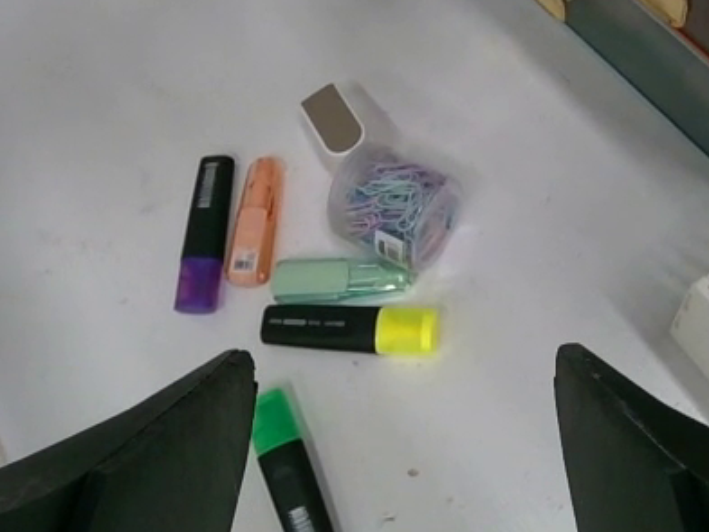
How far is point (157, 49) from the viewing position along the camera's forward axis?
1.757 ft

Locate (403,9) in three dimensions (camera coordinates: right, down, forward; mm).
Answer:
(33, -173, 481)

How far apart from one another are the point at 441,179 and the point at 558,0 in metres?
0.124

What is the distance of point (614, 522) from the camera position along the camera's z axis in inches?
3.90

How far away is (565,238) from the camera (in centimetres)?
39.7

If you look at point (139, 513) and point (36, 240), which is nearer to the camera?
point (139, 513)

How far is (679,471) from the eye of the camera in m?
0.077

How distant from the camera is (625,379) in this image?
115 millimetres

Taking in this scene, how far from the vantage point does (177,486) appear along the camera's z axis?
0.350ft

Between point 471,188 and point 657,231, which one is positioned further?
point 471,188

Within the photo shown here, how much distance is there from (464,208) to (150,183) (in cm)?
21.7

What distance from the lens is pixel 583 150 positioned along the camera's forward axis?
0.411 m

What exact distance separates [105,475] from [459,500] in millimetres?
312

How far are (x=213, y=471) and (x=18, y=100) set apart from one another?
518 mm

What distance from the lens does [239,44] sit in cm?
51.4

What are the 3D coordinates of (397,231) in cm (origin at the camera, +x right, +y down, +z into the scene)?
(2.4, -1.8, 38.0)

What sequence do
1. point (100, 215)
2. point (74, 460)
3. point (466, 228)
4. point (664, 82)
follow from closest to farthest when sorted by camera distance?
point (74, 460), point (664, 82), point (466, 228), point (100, 215)

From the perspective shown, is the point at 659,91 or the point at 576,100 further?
the point at 576,100

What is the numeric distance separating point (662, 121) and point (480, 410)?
198 mm

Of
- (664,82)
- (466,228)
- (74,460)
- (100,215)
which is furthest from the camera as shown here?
(100,215)

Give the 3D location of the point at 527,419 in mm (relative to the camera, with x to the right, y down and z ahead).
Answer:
(92, 82, 372)

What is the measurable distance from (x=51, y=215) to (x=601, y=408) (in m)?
0.482

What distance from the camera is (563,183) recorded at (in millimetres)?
408
